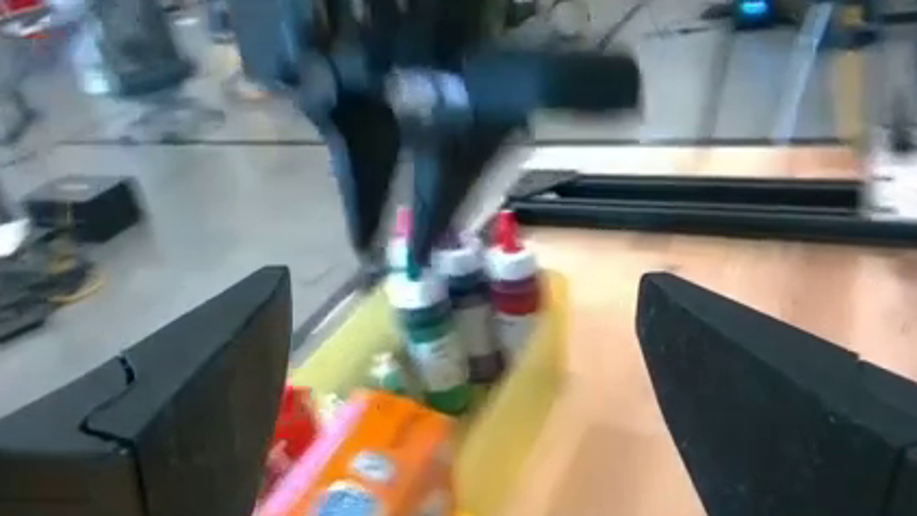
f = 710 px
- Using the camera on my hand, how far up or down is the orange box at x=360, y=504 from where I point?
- Approximately 4.7 inches down.
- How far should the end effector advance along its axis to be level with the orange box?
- Around 3.1 inches forward.
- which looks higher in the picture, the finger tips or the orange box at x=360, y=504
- The finger tips are higher in the picture.
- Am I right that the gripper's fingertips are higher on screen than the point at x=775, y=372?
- Yes.
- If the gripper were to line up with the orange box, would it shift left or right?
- Left for the orange box.
